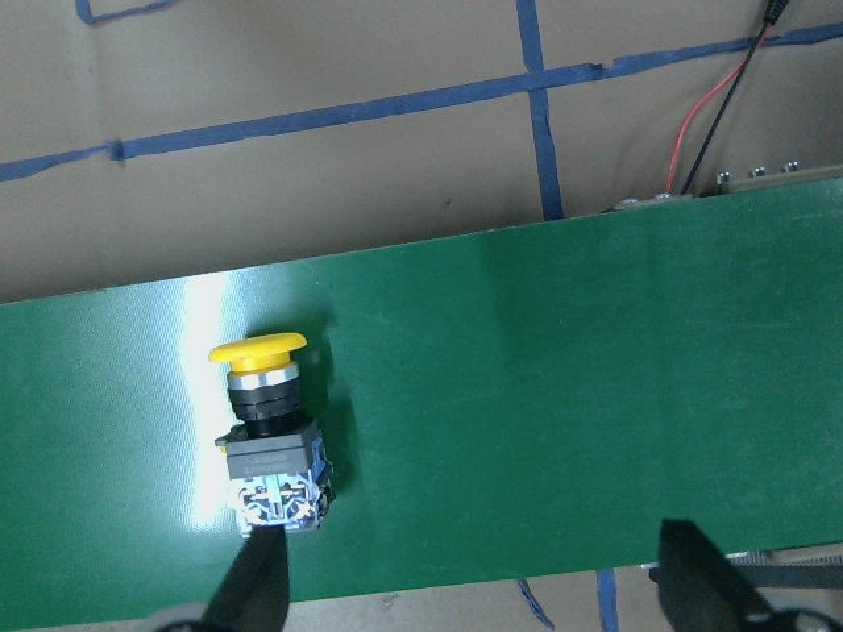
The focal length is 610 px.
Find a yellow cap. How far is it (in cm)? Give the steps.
Position in the image: (261, 354)
Edge pixels: (215, 362), (304, 347)
Size in the image = sqrt((304 - 215)**2 + (362 - 347)**2) = 90 px
Actual size ~ 3.6 cm
Depth = focal length * actual size / size in the image = 610 * 3.6 / 90 = 24.4 cm
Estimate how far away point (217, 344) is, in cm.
27.3
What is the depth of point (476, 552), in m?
0.265
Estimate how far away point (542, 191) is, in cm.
33.0
